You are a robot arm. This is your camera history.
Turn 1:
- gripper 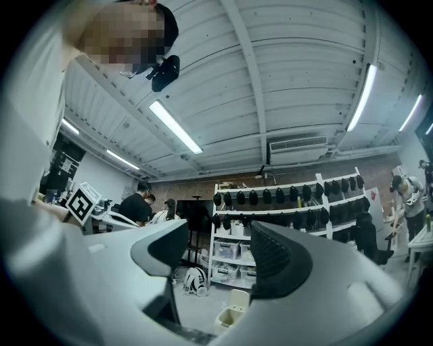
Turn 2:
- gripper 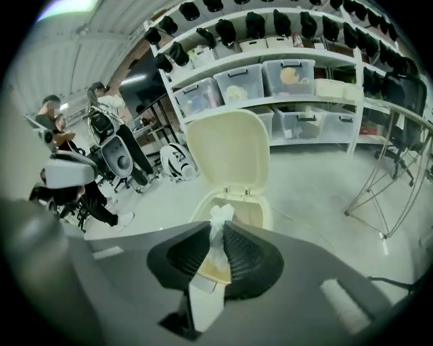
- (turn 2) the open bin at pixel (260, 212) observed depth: 0.27 m
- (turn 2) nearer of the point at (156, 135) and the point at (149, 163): the point at (149, 163)
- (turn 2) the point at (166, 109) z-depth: 1.65 m
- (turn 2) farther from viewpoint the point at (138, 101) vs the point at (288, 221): the point at (138, 101)
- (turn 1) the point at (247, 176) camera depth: 2.66 m
